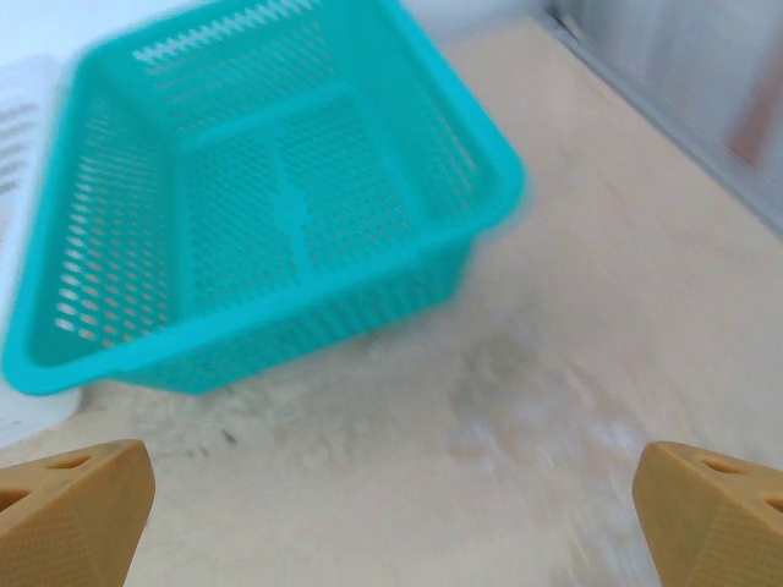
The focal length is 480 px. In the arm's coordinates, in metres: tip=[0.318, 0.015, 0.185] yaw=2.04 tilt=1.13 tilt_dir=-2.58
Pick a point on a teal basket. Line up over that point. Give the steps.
Teal basket: pixel (275, 177)
Where the gripper would land: (462, 577)
Offset right in the picture ~ -0.133 m
Offset up in the picture ~ 0.298 m
Picture right, in the arm's axes = (cos(yaw), sin(yaw)) = (cos(2.04), sin(2.04)) = (-0.452, 0.892)
Picture up, in the arm's axes = (-sin(yaw), cos(yaw)) = (-0.892, -0.452)
Move = offset right * picture right + offset up * picture up = -0.133 * (-0.452, 0.892) + 0.298 * (-0.892, -0.452) = (-0.206, -0.253) m
Goal = tip + move = (0.318, 0.015) + (-0.206, -0.253) = (0.112, -0.238) m
Distance to move = sqrt((-0.206)**2 + (-0.253)**2) = 0.326 m
Lined up to begin with (within 0.02 m)? 0.326 >= 0.02, so no
